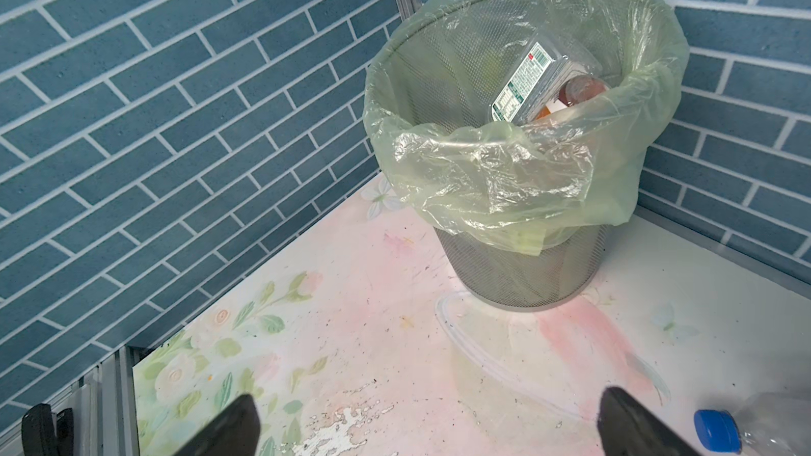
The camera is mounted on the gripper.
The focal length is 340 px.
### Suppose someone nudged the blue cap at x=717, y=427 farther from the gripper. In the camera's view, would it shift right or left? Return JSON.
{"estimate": "right"}

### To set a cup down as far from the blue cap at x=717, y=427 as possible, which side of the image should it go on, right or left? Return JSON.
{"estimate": "left"}

